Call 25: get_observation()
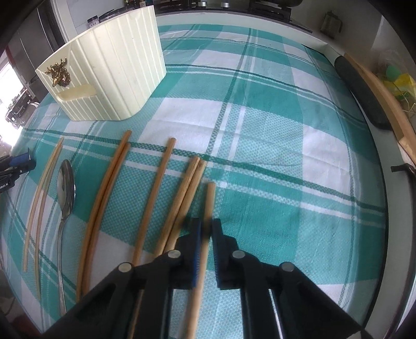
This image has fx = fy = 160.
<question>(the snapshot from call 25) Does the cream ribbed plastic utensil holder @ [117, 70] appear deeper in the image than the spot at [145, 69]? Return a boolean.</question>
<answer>False</answer>
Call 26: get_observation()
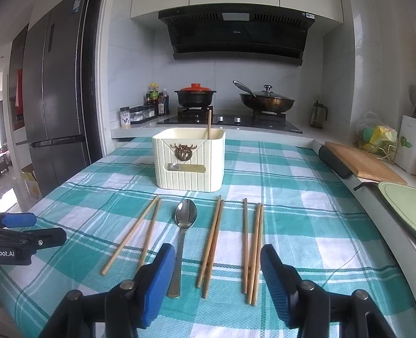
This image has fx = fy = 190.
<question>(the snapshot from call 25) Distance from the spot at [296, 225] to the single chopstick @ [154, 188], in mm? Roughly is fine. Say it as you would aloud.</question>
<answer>One hundred thirty-one millimetres.</answer>
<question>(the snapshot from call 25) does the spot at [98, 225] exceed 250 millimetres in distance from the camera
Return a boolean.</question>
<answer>False</answer>
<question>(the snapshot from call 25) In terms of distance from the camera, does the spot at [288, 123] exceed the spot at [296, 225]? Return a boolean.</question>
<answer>True</answer>
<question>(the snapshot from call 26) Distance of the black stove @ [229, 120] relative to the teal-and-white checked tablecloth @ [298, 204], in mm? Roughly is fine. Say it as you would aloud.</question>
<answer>Seven hundred eighteen millimetres.</answer>
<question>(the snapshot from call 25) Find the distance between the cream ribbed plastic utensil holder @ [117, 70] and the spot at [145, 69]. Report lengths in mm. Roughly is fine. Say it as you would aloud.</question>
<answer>Forty-nine millimetres.</answer>
